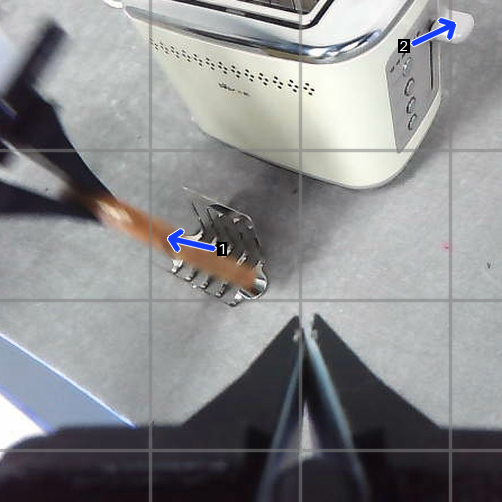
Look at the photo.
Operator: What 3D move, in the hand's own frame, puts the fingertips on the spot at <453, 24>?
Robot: Right: 4.2 inches, then up: 3.1 inches, then forward: 11.8 inches.
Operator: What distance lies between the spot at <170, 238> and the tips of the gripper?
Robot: 9.7 inches.
